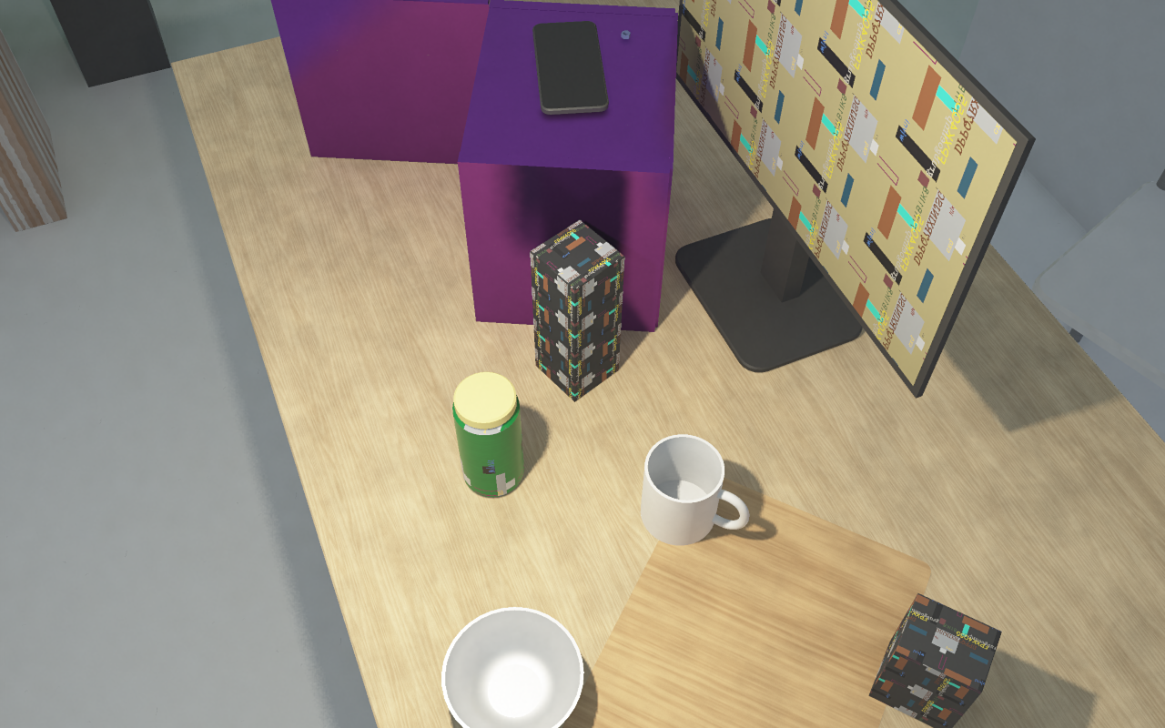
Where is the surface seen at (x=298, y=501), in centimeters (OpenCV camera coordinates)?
(-55.8, 27.1, 214.9)

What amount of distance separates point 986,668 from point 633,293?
56.7 cm

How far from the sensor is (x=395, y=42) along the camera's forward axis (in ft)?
4.509

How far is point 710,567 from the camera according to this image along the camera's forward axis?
3.831ft

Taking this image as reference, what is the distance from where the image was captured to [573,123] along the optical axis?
1192mm

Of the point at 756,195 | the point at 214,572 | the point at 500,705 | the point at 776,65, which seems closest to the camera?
the point at 500,705

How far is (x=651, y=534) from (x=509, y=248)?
0.361m

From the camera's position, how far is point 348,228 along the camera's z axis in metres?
1.462

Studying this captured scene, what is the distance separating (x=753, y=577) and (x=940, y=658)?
22.8cm

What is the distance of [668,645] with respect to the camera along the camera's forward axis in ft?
3.658

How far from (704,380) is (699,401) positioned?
0.103 feet

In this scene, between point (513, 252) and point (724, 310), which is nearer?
point (513, 252)

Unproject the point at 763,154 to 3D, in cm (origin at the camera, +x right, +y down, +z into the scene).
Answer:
(21.0, -24.4, 127.1)

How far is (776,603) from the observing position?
1143mm

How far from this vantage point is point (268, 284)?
4.602ft

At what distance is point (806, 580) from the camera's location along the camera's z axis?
1.159 m

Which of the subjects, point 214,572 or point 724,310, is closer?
point 724,310
